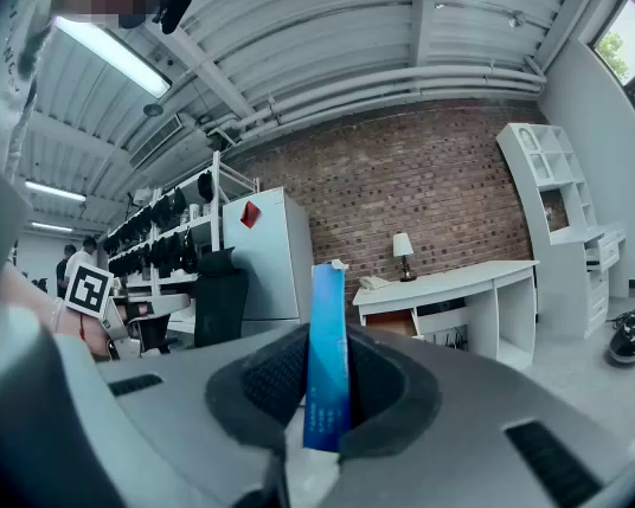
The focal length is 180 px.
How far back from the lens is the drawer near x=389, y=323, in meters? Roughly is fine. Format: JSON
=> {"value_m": 1.04}
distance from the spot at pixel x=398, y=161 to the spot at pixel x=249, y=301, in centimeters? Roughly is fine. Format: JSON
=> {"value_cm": 171}
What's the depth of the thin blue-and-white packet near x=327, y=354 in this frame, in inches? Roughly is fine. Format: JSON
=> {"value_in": 3}
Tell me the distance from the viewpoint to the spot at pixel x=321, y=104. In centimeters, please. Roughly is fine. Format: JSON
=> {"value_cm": 137}
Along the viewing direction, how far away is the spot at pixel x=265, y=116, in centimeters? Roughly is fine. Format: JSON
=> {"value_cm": 142}
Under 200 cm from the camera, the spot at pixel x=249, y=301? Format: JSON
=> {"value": true}
